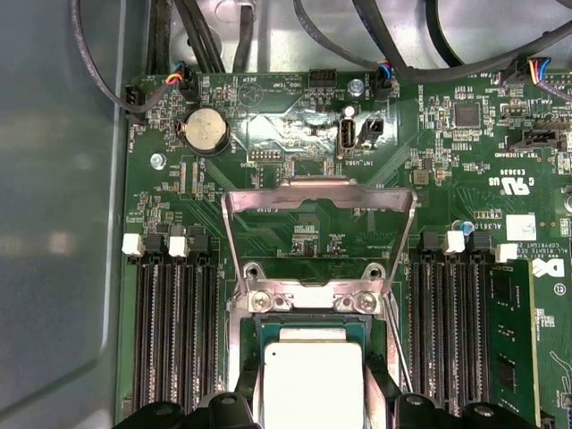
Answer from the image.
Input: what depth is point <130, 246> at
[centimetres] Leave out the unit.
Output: 15.0
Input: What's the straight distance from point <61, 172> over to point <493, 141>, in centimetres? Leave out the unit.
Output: 18.4
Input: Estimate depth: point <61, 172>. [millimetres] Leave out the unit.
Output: 131
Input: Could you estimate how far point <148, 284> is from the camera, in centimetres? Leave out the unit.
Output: 16.1
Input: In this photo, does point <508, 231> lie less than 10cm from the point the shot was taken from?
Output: No
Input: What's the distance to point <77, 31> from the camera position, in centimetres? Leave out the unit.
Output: 13.3
